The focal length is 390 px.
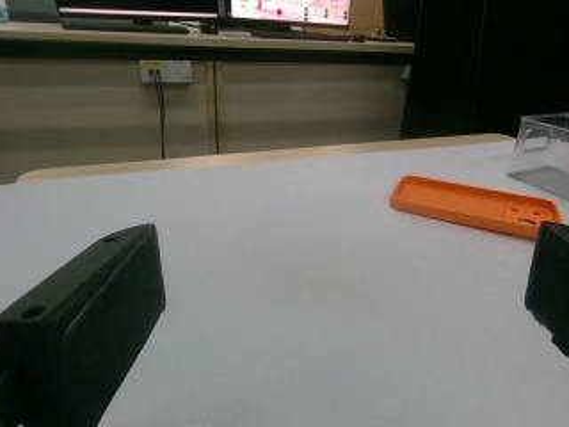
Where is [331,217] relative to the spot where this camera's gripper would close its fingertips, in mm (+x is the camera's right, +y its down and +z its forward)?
(25, -3, 229)

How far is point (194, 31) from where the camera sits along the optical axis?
153.3 centimetres

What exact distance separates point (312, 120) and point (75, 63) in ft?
2.97

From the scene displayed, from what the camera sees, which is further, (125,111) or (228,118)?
(228,118)

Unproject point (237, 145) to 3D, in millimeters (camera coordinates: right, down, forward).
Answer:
(-191, -282, 1596)

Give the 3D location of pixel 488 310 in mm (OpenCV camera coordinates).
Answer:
(130, 62, 238)

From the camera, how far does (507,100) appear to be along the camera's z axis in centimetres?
126.8

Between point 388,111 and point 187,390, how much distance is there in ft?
6.12

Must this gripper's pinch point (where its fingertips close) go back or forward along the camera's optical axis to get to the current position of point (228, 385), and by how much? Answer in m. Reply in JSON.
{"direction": "forward", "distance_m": 0.073}

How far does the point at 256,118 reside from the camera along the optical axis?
1579mm

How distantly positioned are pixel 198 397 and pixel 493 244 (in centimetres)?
25.9

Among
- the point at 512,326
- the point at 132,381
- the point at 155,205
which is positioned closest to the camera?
the point at 132,381

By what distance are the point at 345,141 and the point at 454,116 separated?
512mm

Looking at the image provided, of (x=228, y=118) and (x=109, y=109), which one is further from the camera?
(x=228, y=118)

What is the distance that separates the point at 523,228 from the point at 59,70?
1345 mm

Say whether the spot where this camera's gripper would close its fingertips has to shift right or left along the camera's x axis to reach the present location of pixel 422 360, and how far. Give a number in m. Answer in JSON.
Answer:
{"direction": "right", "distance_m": 0.057}

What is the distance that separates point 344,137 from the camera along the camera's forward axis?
1807 millimetres

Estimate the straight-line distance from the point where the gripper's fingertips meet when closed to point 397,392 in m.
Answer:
0.11

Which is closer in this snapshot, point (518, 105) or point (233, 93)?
point (518, 105)

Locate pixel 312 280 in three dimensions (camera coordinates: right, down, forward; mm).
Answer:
(19, 45, 259)

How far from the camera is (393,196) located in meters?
0.36

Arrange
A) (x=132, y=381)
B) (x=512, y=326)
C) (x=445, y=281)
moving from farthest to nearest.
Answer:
1. (x=445, y=281)
2. (x=512, y=326)
3. (x=132, y=381)

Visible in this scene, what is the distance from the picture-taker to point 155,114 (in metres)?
1.39

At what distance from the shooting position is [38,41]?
1.15m

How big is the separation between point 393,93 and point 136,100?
1158 mm

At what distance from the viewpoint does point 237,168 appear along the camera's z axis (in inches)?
17.12

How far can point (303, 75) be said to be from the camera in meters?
1.58
